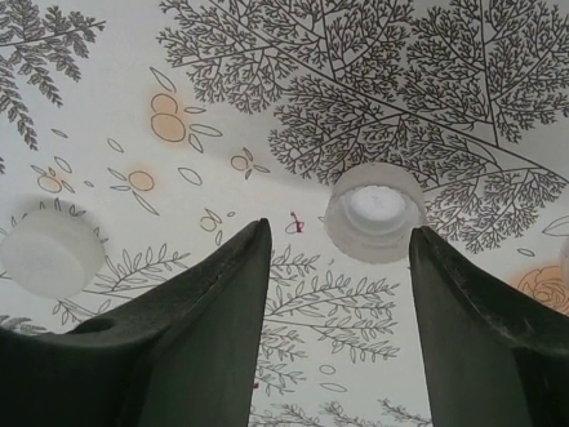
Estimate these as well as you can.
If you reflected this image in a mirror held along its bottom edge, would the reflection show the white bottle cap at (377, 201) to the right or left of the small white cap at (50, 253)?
Right
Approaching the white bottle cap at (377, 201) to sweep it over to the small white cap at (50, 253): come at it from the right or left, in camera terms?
Right
